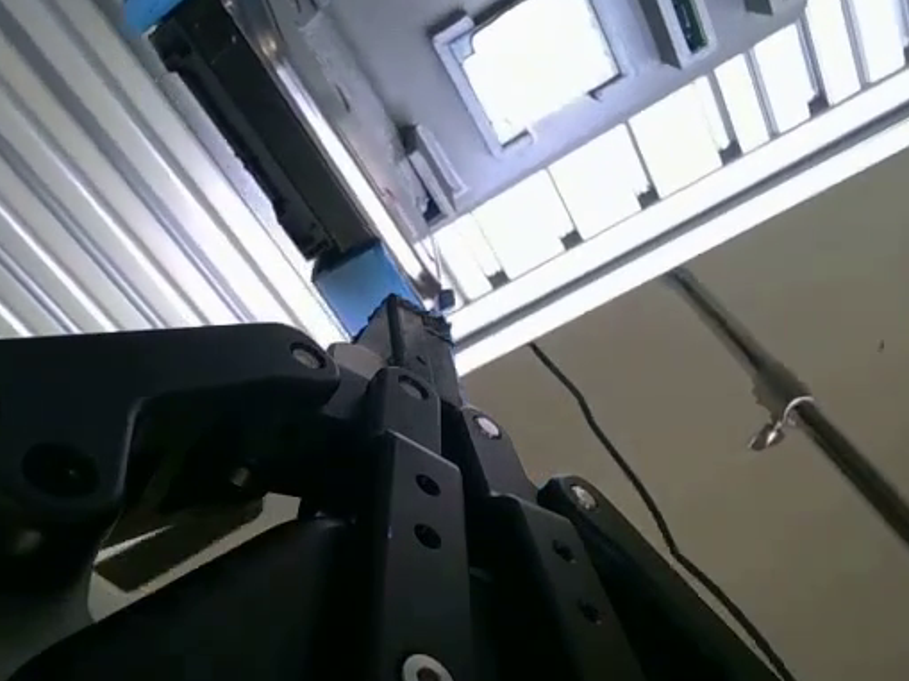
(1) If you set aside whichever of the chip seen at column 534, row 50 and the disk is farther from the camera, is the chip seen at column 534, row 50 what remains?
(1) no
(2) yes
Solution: (1) no
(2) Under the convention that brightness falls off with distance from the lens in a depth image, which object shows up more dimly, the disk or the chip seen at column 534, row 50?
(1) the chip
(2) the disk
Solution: (1) the chip
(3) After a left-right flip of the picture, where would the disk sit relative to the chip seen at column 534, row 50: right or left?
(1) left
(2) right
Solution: (2) right
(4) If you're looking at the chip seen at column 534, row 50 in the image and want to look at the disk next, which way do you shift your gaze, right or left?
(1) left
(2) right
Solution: (1) left
